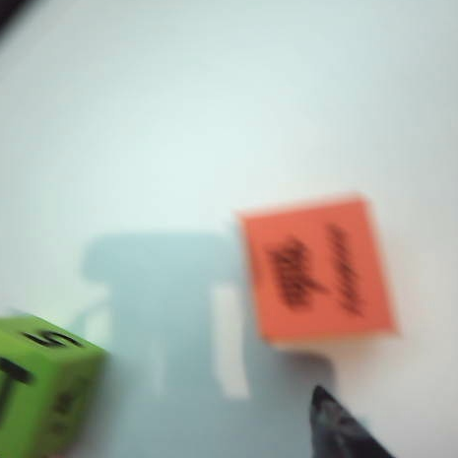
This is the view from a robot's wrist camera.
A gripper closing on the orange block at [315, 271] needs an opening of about 0.049m.
